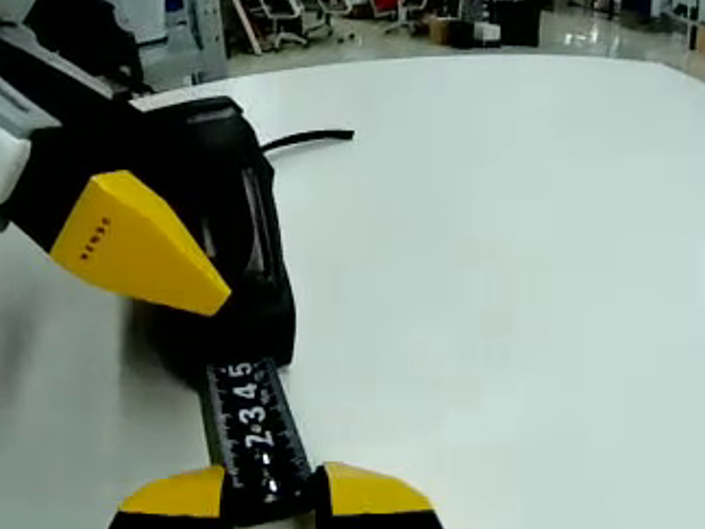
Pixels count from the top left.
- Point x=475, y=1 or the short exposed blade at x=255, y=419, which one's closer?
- The short exposed blade at x=255, y=419
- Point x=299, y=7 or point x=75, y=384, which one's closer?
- Point x=75, y=384
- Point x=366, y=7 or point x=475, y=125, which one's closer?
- Point x=475, y=125
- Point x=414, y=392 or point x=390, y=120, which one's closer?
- Point x=414, y=392
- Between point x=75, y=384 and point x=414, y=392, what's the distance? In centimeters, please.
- Around 12.9 centimetres
